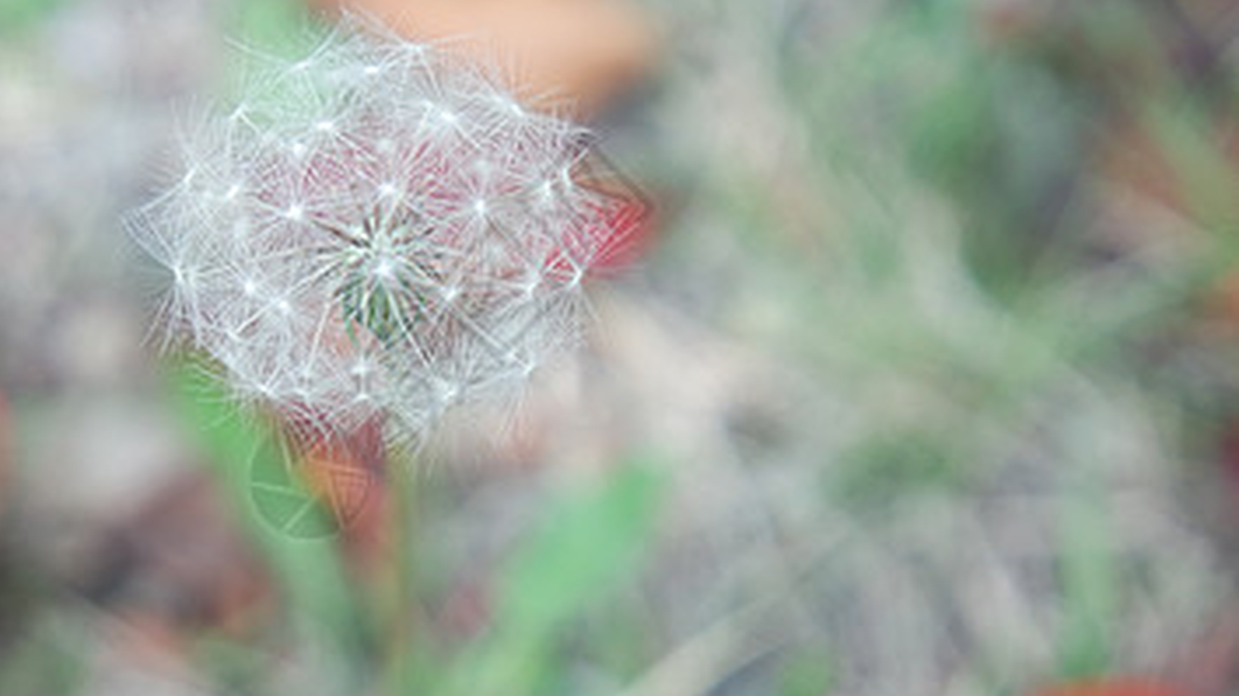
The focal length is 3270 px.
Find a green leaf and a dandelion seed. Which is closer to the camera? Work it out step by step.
Green leaf: pixel (565, 578), depth ≈ 34.6 cm
Dandelion seed: pixel (379, 236), depth ≈ 28.3 cm
Comparison: 28.3 < 34.6
Closer: dandelion seed
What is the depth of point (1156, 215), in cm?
38.1
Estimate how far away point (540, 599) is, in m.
0.347
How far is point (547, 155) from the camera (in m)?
0.289
